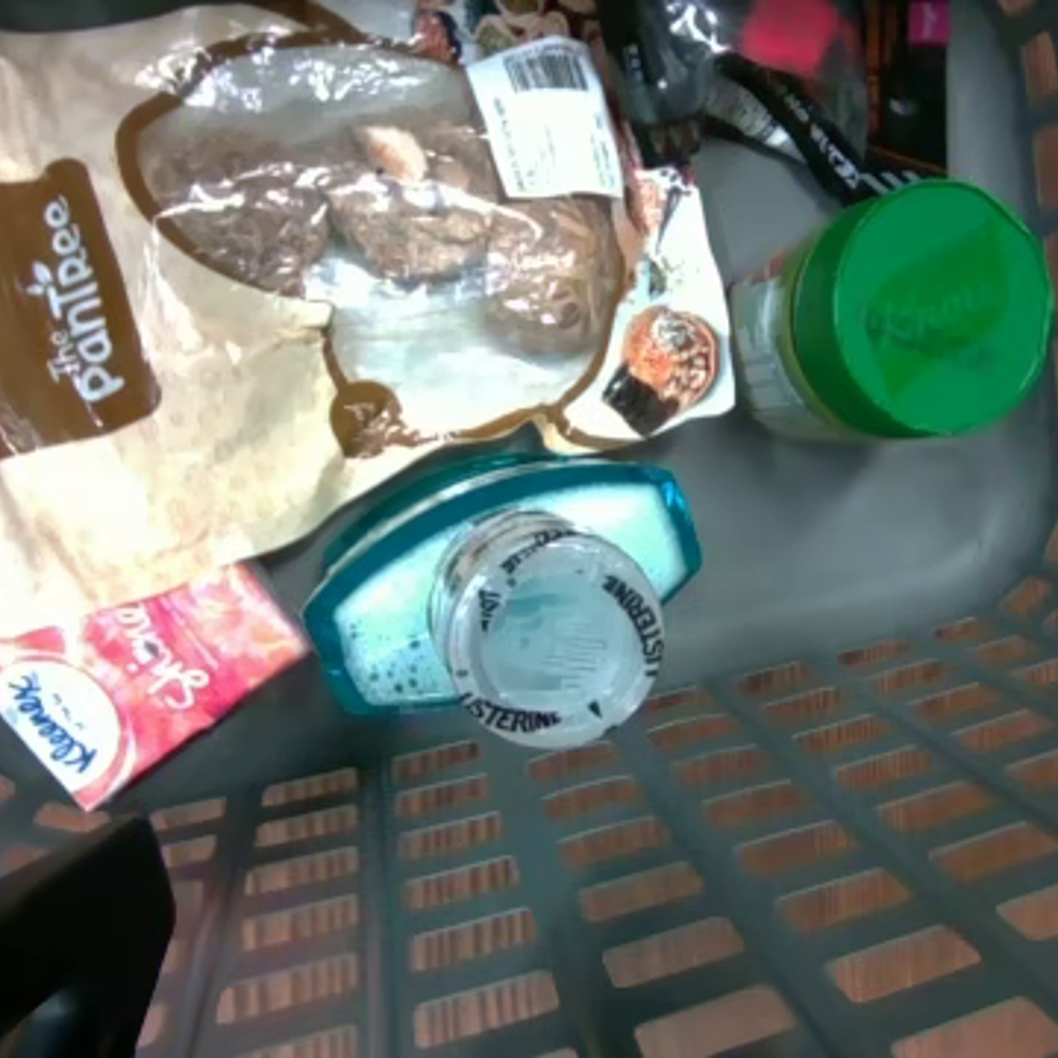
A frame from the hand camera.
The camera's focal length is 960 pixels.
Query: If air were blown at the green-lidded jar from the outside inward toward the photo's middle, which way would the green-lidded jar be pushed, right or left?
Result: left
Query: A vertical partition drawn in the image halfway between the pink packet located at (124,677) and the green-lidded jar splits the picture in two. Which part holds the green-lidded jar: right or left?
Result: right
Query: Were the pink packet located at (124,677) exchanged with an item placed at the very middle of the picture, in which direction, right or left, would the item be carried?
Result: left
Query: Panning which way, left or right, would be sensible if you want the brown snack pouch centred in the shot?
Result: left
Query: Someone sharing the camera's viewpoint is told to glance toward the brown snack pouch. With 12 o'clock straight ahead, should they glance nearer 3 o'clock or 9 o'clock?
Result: 9 o'clock
